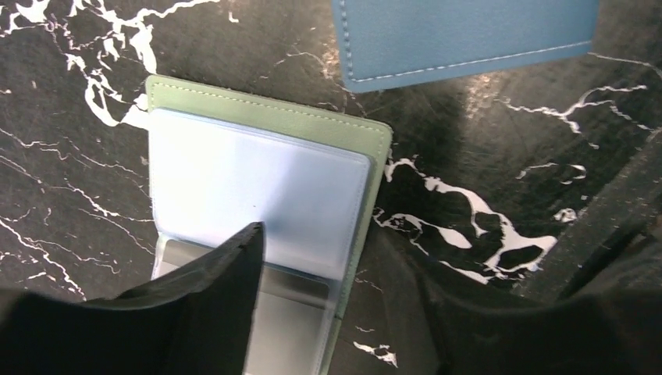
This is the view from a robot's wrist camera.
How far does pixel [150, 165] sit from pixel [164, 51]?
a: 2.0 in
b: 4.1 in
a: 2.0 in

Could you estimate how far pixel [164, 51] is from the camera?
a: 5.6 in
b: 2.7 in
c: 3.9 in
a: 5.6 in

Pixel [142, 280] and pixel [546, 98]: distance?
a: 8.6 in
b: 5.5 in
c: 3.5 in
a: 8.6 in

